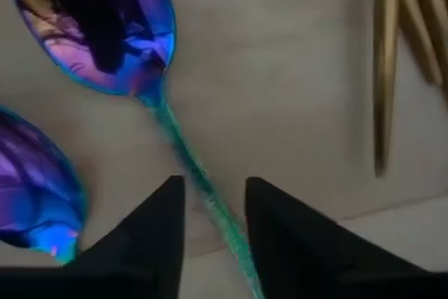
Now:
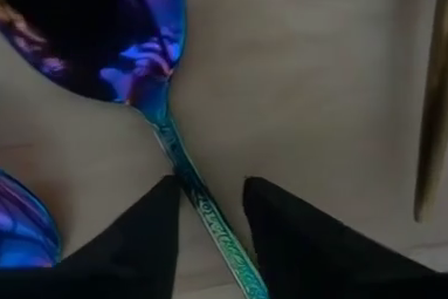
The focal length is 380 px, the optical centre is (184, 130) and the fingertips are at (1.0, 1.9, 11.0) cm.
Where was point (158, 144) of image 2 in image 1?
[160, 127]
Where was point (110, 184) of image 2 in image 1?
[125, 160]
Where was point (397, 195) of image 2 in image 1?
[356, 163]
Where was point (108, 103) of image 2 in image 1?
[116, 95]
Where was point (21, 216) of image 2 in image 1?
[62, 178]
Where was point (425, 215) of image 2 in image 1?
[385, 172]
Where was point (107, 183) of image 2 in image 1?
[123, 159]
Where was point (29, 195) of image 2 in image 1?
[66, 160]
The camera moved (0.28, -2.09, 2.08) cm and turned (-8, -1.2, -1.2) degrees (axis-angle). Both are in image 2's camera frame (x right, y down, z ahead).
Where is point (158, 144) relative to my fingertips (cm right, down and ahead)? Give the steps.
Same point in image 1: (160, 127)
Lens distortion: small
With the camera's turn undone = (160, 127) rotated by (8, 1.2, 1.2) degrees = (168, 73)
Shift in y = 73 − 144 = -71 px
Pixels from centre = 73 − 130 = -57 px
Depth = (focal length × move down − pixels from centre × move ahead) / shift = (380 × (-2.09) − (-57) × 2.08) / (-71) = (-794.2 − (-118.56)) / (-71) = -675.64 / (-71) = 9.5 cm
Right of the camera = (x − centre x) × depth / focal length = (158 − 184) × 9.5 / 380 = -0.7 cm
Down from the camera = (y − centre y) × depth / focal length = (144 − 130) × 9.5 / 380 = 0.3 cm
From the fingertips = (right, down, depth) − fingertips = (-0.7, 0.3, 9.5) − (1.0, 1.9, 11.0) = (-1.7, -1.6, -1.5) cm
Would the fingertips close on that exact spot? no
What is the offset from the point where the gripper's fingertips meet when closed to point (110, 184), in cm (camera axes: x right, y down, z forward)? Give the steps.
Same point in image 1: (125, 160)
Lens distortion: small
With the camera's turn undone = (125, 160) rotated by (8, 1.2, 1.2) degrees = (133, 106)
Shift in y = 106 − 184 = -78 px
Pixels from centre = 106 − 130 = -24 px
Depth = (focal length × move down − pixels from centre × move ahead) / shift = (380 × (-2.09) − (-24) × 2.08) / (-78) = (-794.2 − (-49.92)) / (-78) = -744.28 / (-78) = 9.5 cm
Right of the camera = (x − centre x) × depth / focal length = (110 − 184) × 9.5 / 380 = -1.9 cm
Down from the camera = (y − centre y) × depth / focal length = (184 − 130) × 9.5 / 380 = 1.4 cm
From the fingertips = (right, down, depth) − fingertips = (-1.9, 1.4, 9.5) − (1.0, 1.9, 11.0) = (-2.9, -0.5, -1.5) cm
Would the fingertips close on that exact spot? maybe
